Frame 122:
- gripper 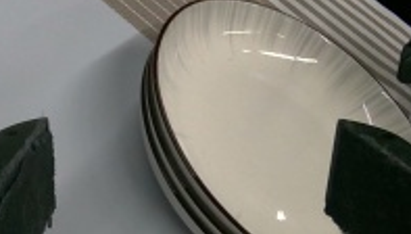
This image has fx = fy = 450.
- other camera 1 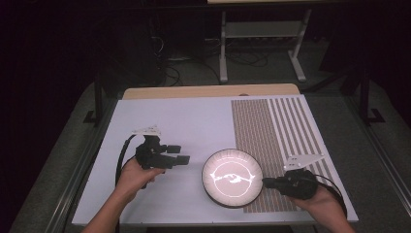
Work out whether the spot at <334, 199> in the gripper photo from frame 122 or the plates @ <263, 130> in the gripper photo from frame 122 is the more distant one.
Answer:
plates @ <263, 130> in the gripper photo from frame 122
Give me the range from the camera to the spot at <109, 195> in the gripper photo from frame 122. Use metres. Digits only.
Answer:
0.216
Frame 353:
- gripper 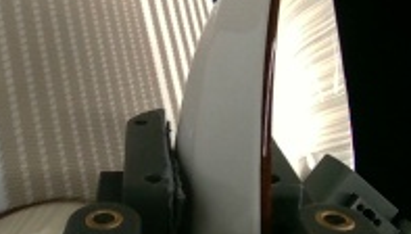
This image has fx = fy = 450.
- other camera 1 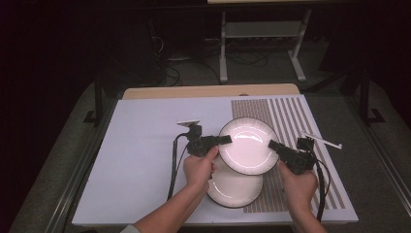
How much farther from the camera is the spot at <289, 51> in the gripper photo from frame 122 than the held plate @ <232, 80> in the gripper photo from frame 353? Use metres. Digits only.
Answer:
0.225
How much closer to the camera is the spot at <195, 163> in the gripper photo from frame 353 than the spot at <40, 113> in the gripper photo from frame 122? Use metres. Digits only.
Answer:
0.134
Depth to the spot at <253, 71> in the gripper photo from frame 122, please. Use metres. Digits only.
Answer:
0.308
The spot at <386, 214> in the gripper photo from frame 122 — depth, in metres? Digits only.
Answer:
0.087
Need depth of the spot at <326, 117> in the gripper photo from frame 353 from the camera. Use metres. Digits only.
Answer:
0.214
